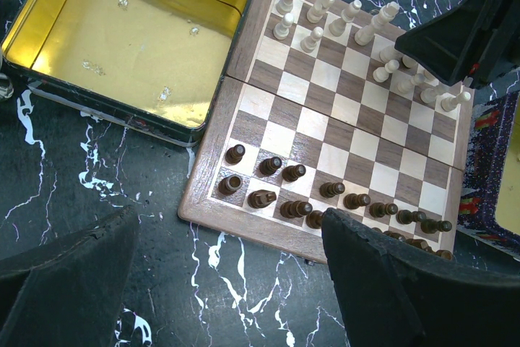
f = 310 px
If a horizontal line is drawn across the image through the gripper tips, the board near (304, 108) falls above it.
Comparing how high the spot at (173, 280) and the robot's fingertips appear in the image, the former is lower.
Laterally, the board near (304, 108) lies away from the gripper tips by 7.4 cm to the right.
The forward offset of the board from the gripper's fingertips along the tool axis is 17.5 cm.
